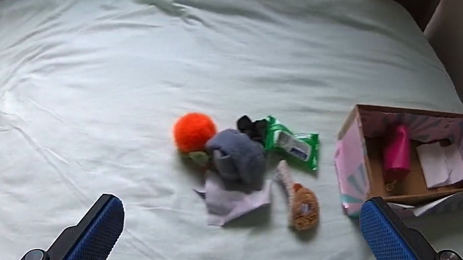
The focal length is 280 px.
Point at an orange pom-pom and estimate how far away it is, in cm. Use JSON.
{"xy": [195, 130], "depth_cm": 45.2}
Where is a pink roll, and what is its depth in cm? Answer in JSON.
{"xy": [396, 154], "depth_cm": 45.0}
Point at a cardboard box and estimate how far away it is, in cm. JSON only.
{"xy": [358, 156], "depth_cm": 42.7}
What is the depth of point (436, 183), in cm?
47.5
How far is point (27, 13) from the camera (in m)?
0.674
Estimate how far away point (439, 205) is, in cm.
41.4
